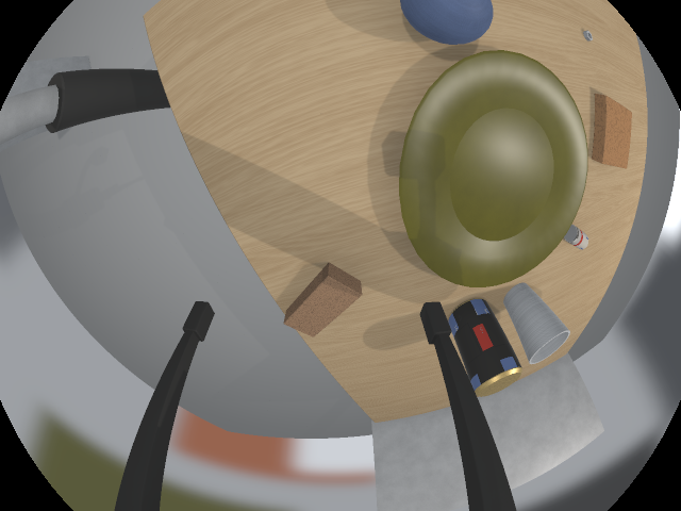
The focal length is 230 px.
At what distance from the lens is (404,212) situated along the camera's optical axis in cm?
18.6

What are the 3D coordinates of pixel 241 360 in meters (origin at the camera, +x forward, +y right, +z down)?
(1.668, -0.834, 0.878)

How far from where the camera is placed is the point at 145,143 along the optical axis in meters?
0.713

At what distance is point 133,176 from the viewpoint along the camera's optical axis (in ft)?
2.603

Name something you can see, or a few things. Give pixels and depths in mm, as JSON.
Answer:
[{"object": "cup", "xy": [534, 323], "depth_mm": 209}, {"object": "can", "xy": [483, 347], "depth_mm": 216}, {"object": "plate", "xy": [492, 168], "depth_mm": 176}, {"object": "ball", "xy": [448, 26], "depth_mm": 80}, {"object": "box", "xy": [322, 300], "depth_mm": 239}, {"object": "battery", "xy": [577, 237], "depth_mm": 191}]

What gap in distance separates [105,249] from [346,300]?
1.874 metres

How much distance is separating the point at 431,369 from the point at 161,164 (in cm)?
126.7

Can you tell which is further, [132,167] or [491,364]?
[132,167]

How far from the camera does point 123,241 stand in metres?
1.005

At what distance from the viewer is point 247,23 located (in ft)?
0.353

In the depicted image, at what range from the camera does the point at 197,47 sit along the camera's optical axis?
112 millimetres

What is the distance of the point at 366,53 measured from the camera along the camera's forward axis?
13.0 cm

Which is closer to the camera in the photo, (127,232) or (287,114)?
(287,114)

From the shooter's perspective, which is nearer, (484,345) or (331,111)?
(331,111)

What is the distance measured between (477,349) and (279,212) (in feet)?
0.868

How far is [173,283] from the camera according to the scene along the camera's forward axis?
1192 mm

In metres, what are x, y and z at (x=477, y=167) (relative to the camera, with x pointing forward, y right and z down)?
(0.177, 0.127, -0.082)

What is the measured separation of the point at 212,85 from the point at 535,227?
37.0 cm
